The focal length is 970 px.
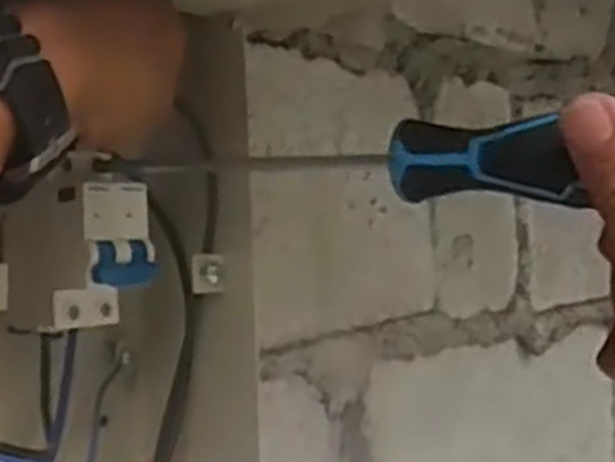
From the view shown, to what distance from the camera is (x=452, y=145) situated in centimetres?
34.1

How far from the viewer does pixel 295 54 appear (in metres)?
0.62

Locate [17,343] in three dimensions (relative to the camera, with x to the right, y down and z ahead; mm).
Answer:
(-134, 52, 440)

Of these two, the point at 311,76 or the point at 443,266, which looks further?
the point at 443,266

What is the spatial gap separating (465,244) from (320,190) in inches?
7.39

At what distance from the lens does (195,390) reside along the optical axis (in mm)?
466

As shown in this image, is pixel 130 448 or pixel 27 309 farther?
pixel 130 448

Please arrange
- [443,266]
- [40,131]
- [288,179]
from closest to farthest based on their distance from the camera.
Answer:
[40,131] < [288,179] < [443,266]

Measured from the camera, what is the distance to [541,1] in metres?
0.87

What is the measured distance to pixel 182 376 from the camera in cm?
46.7

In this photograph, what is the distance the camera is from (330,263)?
643 millimetres

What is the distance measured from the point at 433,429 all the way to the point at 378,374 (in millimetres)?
82

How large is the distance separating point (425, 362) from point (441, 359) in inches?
0.68

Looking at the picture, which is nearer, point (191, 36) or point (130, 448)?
point (191, 36)

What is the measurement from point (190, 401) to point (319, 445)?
0.20 metres

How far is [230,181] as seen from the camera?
0.46 meters

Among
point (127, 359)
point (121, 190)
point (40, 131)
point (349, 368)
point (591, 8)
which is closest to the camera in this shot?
point (40, 131)

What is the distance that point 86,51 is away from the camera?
12.20 inches

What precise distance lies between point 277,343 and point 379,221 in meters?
0.13

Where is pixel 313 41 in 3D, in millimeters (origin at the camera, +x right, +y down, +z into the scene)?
(4, -124, 631)

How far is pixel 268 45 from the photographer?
24.12 inches

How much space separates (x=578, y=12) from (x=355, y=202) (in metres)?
0.38

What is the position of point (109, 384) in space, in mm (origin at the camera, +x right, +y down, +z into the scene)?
(-100, 78, 488)
